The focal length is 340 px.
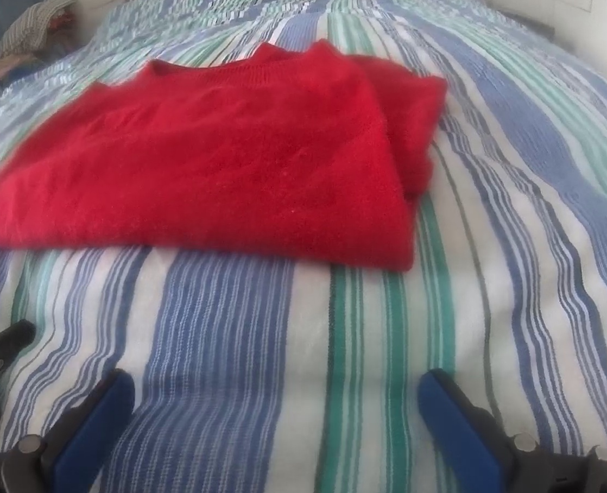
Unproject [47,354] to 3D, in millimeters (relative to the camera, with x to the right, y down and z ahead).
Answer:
(-123, 50, 119)

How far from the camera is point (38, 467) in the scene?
1.69 inches

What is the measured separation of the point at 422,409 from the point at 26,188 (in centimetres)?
26.2

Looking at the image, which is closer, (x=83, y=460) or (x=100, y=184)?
(x=83, y=460)

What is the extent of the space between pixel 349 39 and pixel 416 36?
0.302ft

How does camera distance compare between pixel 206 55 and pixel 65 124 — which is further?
pixel 206 55

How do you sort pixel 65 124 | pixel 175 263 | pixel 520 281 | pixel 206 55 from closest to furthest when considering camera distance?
1. pixel 520 281
2. pixel 175 263
3. pixel 65 124
4. pixel 206 55

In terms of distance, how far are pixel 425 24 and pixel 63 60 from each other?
1281mm

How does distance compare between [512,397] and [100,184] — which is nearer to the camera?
[512,397]

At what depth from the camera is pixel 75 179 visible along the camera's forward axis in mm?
165

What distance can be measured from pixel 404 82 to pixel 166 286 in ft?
0.68

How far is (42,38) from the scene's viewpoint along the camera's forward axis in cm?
120.3

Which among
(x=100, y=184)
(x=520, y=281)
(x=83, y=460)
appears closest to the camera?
(x=83, y=460)

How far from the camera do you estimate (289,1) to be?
86.9 centimetres

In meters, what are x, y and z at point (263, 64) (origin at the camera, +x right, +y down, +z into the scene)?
(-0.032, -0.165, 0.269)

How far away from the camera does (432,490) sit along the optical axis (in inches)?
2.92

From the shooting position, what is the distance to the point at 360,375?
0.11 m

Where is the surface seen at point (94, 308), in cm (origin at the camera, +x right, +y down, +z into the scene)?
(-9.6, 2.7, 13.0)

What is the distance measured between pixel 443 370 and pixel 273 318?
0.207 ft

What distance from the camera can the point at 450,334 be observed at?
107mm

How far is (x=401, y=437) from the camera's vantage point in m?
0.09

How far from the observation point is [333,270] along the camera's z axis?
13.1 centimetres

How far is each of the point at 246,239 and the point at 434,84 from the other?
0.592ft
